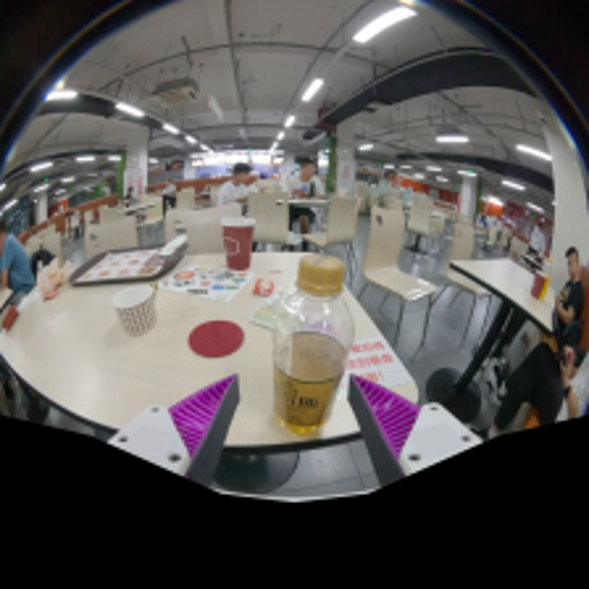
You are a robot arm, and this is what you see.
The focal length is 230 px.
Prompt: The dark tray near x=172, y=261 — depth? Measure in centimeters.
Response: 56.0 cm

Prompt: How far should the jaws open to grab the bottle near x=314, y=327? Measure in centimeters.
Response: 5.3 cm

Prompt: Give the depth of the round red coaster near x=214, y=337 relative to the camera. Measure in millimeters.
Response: 341 mm

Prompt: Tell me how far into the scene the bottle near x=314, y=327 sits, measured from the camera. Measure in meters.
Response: 0.145 m

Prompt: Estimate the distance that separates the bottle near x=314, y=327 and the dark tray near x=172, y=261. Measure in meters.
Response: 0.553 m

